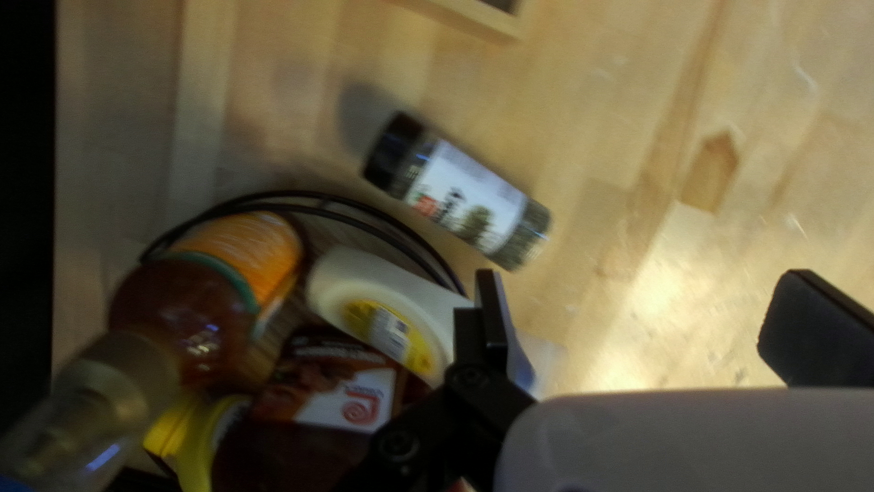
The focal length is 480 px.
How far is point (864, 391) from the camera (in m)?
0.082
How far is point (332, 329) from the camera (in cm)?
30.5
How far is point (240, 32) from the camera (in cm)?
27.6
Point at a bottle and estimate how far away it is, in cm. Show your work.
Position in the image: (420, 170)
Endpoints: (377, 140), (539, 245)
Apparent span = √((539 − 377)² + (245 − 140)²) = 193 px
True span ≈ 10.6 cm
Distance from the camera = focal length × true span ÷ apparent span = 480 × 10.6 ÷ 193 = 26.4 cm
